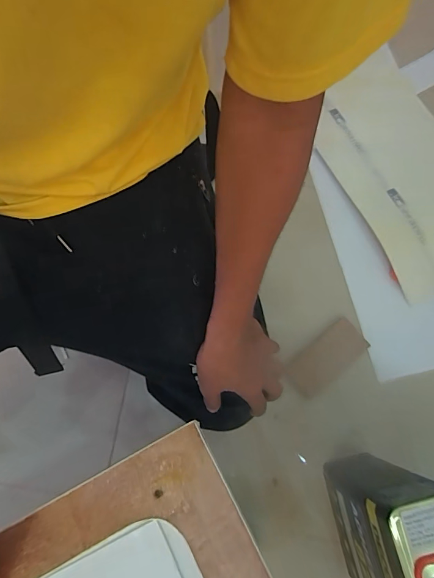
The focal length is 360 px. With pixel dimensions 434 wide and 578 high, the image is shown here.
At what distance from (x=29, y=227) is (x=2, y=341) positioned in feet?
0.41

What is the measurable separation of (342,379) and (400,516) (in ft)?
0.90

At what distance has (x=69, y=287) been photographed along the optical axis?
1.277ft

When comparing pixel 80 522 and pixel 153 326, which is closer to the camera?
pixel 80 522

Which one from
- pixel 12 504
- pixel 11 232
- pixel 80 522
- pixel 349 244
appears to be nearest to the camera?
pixel 80 522

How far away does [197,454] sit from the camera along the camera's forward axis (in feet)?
1.04

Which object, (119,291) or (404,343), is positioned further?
(404,343)

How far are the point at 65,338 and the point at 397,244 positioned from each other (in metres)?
0.55

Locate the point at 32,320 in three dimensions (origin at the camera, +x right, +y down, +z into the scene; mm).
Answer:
(-195, 33, 383)

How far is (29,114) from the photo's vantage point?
9.81 inches

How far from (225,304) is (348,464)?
34.0 centimetres

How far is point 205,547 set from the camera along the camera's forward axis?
0.992ft

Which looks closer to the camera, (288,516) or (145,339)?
(145,339)

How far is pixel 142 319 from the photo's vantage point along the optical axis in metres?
0.40

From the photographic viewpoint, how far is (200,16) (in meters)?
0.21

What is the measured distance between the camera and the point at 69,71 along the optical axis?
0.749 feet

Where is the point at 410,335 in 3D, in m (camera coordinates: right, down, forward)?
(0.335, 0.081, 0.629)

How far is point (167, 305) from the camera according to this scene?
0.40 meters

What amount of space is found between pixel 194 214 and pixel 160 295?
98mm

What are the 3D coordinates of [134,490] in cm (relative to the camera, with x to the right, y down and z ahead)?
(-7.2, 17.5, 31.4)

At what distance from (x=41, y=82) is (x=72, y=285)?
209 millimetres

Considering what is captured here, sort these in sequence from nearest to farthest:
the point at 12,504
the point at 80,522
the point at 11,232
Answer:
the point at 80,522
the point at 11,232
the point at 12,504

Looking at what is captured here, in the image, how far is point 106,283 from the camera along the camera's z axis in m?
0.40
